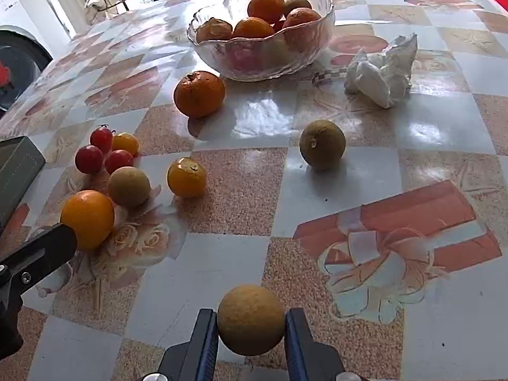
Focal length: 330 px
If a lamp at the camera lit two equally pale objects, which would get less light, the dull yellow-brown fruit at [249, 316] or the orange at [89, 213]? the orange
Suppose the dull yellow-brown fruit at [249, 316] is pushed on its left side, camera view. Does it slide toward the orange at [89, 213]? no
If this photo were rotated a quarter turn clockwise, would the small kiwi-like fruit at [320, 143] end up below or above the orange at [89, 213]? below
